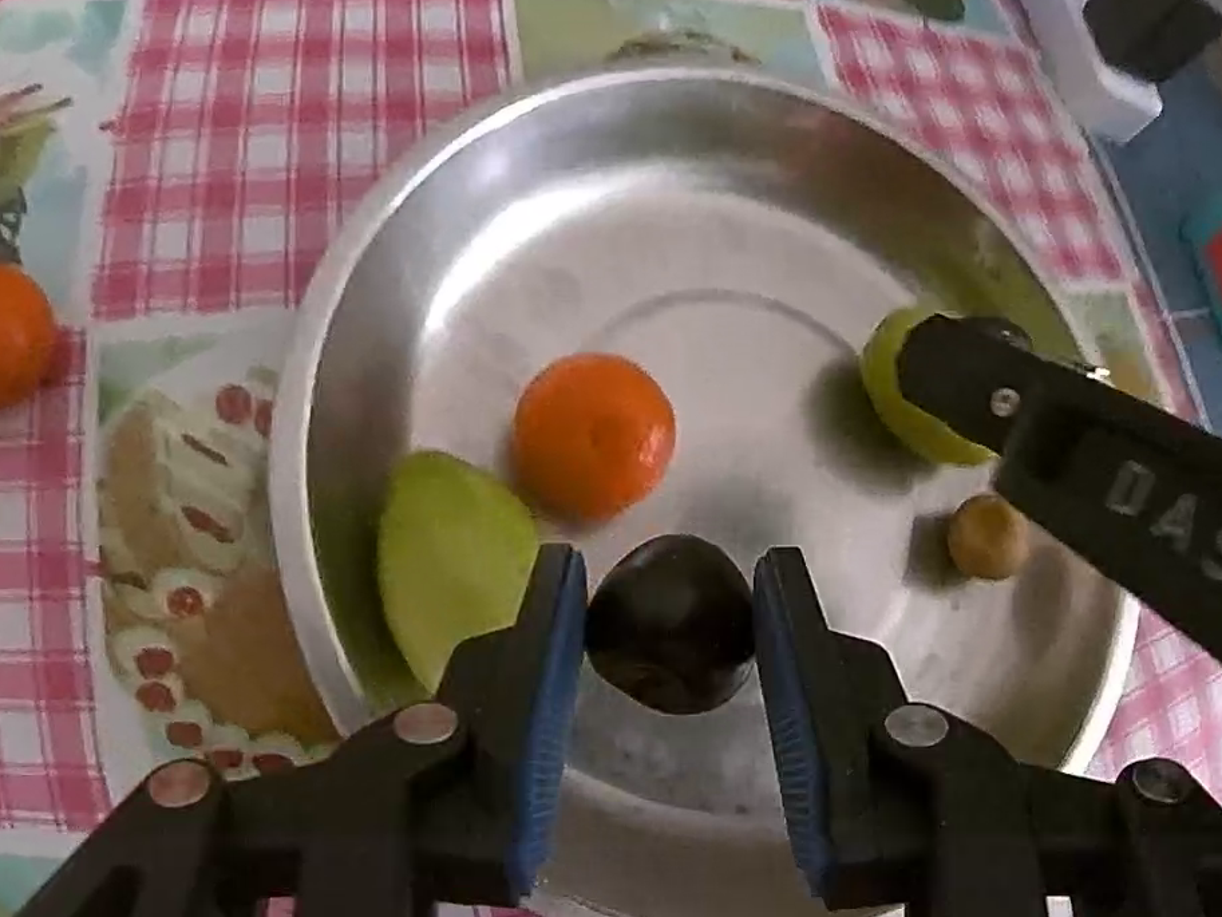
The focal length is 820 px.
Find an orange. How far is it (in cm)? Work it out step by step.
Location: (596, 422)
Opposite edges: (588, 521), (599, 353)
Size in pixels = sqrt((599 - 588)**2 + (521 - 353)**2) = 168 px
Actual size ~ 3.8 cm
Depth = focal length * actual size / size in pixels = 820 * 3.8 / 168 = 18.5 cm
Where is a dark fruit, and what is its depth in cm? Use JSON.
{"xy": [671, 633], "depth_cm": 11.7}
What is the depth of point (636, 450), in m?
0.18
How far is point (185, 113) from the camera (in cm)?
20.2
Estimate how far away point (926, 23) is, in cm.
32.7
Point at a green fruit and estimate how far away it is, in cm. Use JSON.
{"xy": [455, 536], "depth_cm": 15.4}
